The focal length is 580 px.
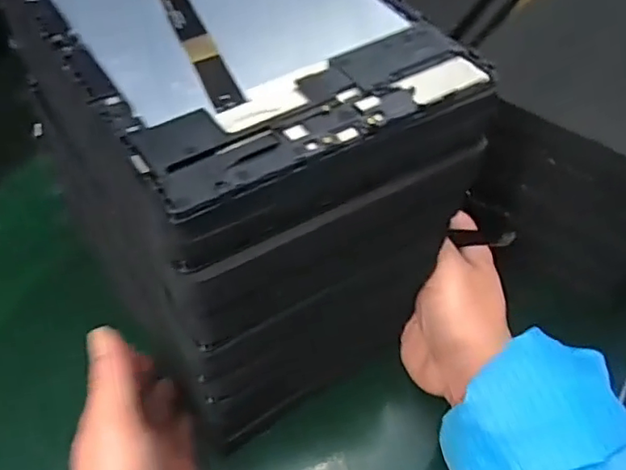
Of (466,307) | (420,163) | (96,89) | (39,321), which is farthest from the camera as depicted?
(39,321)

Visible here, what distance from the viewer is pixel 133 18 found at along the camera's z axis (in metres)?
0.27

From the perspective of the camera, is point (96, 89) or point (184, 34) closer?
point (96, 89)

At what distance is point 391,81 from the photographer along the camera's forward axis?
243 mm

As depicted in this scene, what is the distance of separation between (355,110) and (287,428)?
21.5cm

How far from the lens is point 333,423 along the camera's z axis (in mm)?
360

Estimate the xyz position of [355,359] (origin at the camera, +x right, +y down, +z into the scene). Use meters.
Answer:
(0.024, 0.077, 0.349)

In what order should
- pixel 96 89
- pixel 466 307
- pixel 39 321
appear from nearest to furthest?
pixel 96 89
pixel 466 307
pixel 39 321

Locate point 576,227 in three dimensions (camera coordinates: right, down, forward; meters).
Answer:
(0.164, -0.002, 0.390)

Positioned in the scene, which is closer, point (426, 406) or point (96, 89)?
point (96, 89)

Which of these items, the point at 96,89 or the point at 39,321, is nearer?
the point at 96,89

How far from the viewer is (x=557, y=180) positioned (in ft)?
1.25

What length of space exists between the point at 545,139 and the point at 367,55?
0.538ft

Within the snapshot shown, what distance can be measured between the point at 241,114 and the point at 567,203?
0.24 metres

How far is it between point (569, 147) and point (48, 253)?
376 mm

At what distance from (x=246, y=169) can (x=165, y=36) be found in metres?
0.09

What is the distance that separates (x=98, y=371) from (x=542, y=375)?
0.755 ft

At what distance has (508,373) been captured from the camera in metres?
0.31

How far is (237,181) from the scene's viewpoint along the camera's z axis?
0.670ft

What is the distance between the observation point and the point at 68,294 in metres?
0.42

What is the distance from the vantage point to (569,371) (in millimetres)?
320

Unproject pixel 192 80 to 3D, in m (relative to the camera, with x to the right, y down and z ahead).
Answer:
(-0.050, -0.062, 0.240)

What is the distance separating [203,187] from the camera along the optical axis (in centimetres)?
20.0
